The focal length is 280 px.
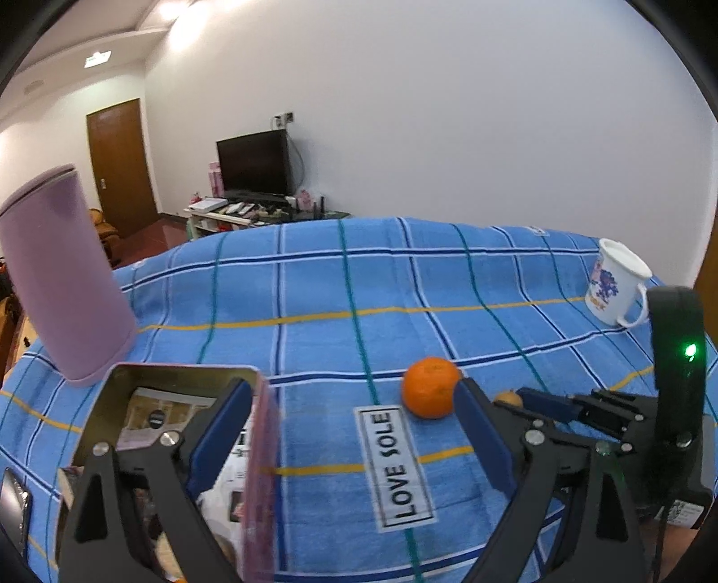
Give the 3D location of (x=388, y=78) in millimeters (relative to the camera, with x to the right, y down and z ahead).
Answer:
(186, -1136, 1002)

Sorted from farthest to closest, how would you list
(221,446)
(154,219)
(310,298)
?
(154,219), (310,298), (221,446)

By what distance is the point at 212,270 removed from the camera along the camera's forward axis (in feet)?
0.982

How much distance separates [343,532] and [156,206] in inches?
183.50

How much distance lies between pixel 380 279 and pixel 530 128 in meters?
1.147

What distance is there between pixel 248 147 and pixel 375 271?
1765 millimetres

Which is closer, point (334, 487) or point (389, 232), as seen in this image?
point (334, 487)

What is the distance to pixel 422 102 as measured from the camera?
1.005 meters

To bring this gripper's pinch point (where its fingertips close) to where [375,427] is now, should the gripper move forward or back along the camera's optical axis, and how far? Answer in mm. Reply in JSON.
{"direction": "forward", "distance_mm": 56}

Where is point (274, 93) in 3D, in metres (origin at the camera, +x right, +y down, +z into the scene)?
(-0.507, -1.416, 1.356)

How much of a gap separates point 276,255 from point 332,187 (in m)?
1.406

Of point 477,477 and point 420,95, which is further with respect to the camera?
point 420,95

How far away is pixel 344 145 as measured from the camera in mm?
1353

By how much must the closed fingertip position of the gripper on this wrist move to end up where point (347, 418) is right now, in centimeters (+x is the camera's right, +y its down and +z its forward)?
(-0.3, 4.8, 6.1)

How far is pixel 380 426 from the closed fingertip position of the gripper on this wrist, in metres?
0.080

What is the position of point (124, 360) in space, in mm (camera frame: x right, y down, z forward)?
(-260, 62, 231)

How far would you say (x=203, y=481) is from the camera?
0.066m

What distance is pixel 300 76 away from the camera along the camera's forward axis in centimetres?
120.9

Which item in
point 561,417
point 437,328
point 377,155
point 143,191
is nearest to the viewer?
point 561,417

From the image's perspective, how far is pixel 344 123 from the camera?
1277 millimetres

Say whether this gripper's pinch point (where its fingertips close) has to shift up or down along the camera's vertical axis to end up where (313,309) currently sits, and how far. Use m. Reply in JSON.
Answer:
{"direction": "up", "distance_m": 0.032}

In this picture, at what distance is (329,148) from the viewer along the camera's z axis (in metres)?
1.415

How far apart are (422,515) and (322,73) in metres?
1.794

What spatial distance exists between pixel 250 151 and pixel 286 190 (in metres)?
0.421

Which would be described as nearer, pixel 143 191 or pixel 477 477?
pixel 477 477

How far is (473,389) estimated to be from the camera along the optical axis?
0.101 m

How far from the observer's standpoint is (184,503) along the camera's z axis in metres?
0.046
